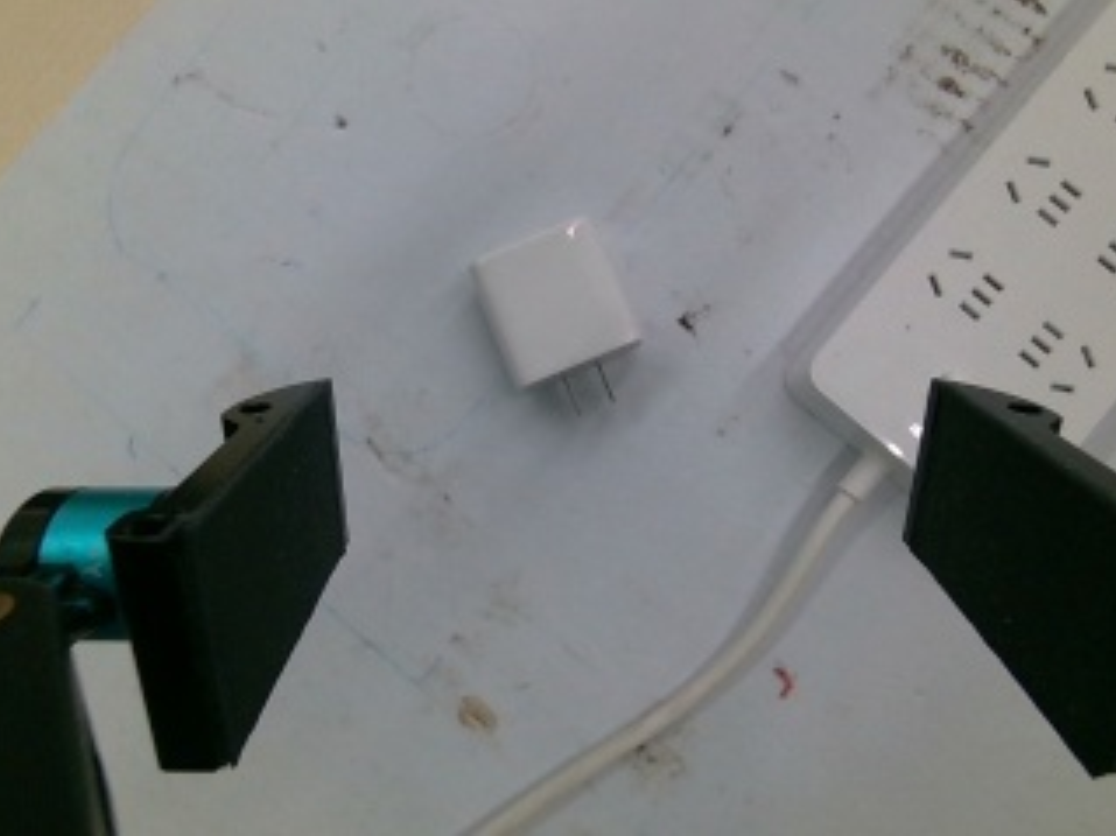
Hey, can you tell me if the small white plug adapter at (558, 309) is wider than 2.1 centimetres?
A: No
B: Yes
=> B
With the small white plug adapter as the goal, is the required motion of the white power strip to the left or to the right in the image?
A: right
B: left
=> B
